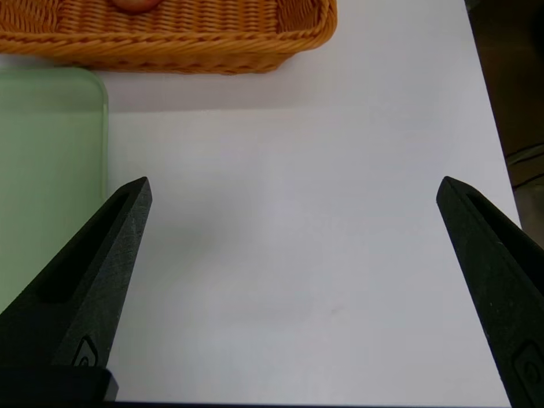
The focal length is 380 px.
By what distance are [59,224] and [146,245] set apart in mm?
81

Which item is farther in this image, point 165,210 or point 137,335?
point 165,210

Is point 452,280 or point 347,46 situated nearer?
point 452,280

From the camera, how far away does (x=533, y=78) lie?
149.8cm

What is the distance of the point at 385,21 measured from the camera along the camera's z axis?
0.444m

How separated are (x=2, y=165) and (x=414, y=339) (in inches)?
16.29

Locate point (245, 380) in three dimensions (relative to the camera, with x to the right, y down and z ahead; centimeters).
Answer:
(-2.3, 15.1, 31.8)

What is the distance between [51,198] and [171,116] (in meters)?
0.137

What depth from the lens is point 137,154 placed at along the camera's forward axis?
0.361 meters

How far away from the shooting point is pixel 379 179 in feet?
1.269

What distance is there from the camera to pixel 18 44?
0.283 m

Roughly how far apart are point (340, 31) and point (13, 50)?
32.6cm

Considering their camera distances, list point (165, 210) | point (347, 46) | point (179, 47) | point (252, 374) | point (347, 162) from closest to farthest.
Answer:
point (179, 47), point (252, 374), point (165, 210), point (347, 162), point (347, 46)

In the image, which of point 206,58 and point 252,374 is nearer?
point 252,374

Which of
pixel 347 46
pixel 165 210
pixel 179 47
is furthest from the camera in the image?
pixel 347 46

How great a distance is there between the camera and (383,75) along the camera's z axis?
0.423 m

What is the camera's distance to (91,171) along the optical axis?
1.146 feet

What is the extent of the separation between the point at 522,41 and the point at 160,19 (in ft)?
5.517

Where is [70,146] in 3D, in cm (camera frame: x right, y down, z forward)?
(-19.3, -5.6, 35.3)

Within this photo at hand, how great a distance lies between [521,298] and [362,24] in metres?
0.429

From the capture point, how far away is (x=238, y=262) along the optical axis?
0.345 m

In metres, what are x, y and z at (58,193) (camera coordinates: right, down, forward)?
(-0.197, -0.010, 0.340)

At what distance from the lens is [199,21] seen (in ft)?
1.309
